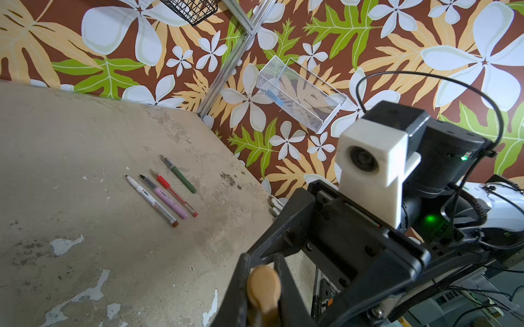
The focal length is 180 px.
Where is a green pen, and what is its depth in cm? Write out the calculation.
Pixel: (180, 176)
Edge pixels: (161, 154), (195, 192)
Size in pixels = sqrt((195 - 161)**2 + (192 - 154)**2) = 51 px
True size ~ 12.5 cm
Depth = focal length * true size / size in pixels = 180 * 12.5 / 51 = 44.1 cm
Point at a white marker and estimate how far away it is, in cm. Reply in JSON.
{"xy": [151, 200], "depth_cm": 34.2}
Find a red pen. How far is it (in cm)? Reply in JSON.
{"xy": [162, 181], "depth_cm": 39.3}
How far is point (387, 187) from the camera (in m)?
0.12
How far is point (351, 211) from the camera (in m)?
0.15
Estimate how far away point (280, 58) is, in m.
0.71
